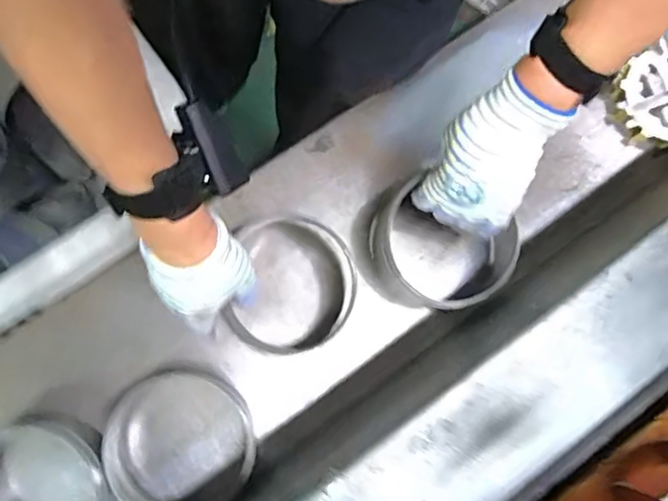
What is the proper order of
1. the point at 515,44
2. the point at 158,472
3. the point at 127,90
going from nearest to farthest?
1. the point at 127,90
2. the point at 158,472
3. the point at 515,44

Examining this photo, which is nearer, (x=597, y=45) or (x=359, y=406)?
(x=597, y=45)

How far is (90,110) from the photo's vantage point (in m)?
0.31

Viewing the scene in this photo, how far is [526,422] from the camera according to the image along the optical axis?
1.365 feet

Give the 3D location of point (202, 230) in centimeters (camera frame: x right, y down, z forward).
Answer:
(-9.4, -1.3, 39.1)

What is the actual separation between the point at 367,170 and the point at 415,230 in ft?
0.28

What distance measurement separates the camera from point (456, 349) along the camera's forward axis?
21.35 inches

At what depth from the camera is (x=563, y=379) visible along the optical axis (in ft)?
1.41

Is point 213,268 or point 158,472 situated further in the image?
point 158,472

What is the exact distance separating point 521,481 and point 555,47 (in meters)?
0.35

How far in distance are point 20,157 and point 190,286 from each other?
16.05 inches

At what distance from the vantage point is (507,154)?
1.641 feet

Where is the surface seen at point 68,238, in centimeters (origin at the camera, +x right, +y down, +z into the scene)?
(-22.1, -0.9, 45.3)

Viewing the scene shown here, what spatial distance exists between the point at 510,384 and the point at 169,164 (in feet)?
0.96

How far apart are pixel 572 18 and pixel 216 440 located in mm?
480

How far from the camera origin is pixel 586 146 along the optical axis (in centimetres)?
68.2

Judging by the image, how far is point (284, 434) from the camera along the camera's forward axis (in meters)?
0.57

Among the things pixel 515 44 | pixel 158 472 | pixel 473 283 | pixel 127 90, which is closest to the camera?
pixel 127 90

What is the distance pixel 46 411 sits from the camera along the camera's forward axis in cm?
53.4

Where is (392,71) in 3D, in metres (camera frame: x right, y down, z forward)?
(0.058, -0.180, 0.587)

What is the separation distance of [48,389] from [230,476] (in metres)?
0.21

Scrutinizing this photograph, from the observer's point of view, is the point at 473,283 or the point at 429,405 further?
the point at 473,283

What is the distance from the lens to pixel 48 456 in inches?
21.16
